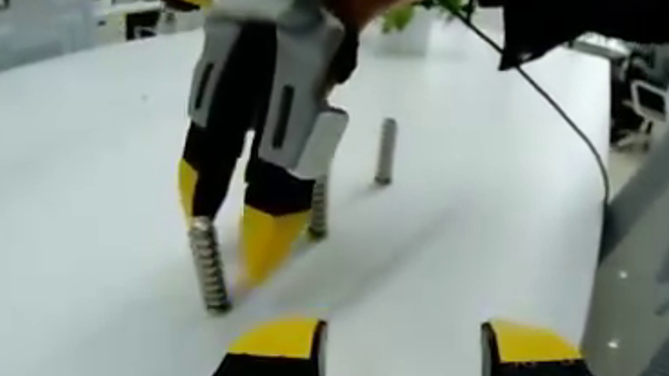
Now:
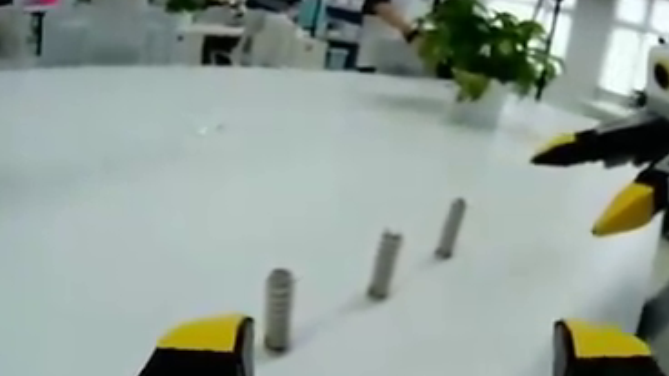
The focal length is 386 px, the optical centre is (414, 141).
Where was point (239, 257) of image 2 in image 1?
[172, 221]
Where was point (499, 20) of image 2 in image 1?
out of view
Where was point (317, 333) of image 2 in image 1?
[257, 284]
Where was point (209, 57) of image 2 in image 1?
[134, 33]
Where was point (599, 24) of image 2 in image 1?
out of view
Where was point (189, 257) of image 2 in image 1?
[123, 231]
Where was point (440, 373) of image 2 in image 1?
[395, 306]
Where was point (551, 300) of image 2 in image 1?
[502, 214]
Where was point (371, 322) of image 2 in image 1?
[314, 263]
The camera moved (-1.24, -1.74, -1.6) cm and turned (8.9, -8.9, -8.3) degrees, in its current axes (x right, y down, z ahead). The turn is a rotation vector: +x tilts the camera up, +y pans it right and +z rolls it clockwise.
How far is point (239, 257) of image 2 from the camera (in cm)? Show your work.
Same point in image 1: (172, 221)
Lens distortion: too large to triangulate
Depth by eye: about 27.4 cm
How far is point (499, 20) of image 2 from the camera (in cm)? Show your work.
Same point in image 1: out of view, so can't triangulate
Depth by eye: about 93.5 cm
